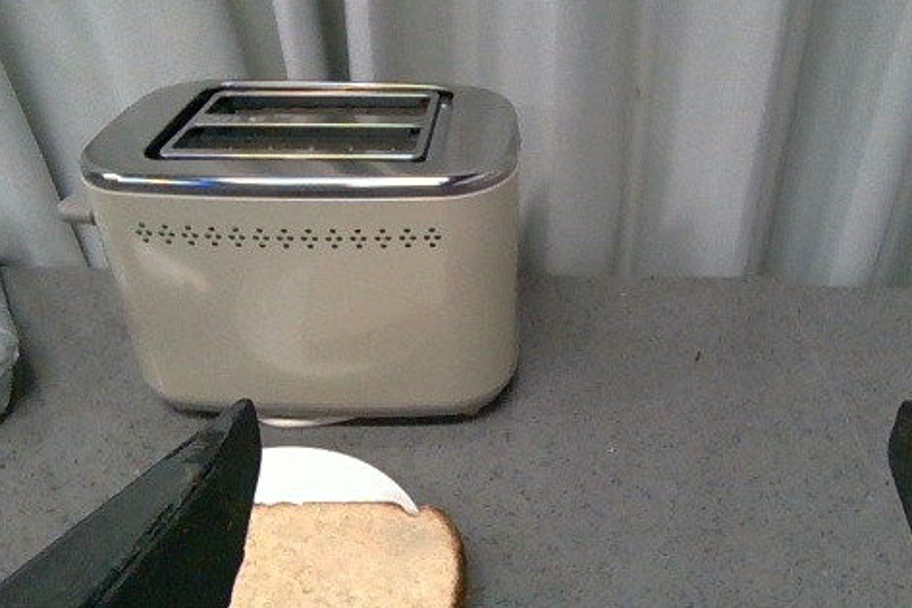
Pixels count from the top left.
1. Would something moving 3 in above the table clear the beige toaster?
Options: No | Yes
No
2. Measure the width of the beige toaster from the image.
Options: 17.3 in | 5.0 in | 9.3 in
9.3 in
